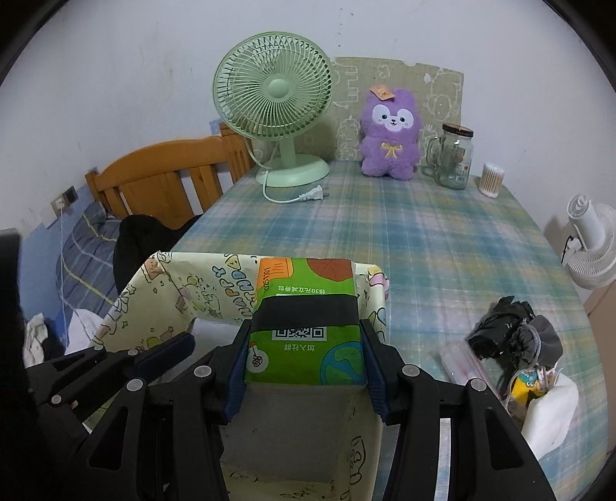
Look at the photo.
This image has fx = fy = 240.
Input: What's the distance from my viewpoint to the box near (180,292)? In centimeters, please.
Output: 21cm
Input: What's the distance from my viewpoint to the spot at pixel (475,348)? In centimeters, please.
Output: 17cm
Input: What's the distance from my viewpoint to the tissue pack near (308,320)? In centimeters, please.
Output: 10cm
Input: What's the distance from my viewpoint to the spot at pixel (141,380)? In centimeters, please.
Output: 6cm
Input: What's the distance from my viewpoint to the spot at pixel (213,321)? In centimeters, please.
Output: 23cm
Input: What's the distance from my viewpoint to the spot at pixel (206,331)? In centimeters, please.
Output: 22cm
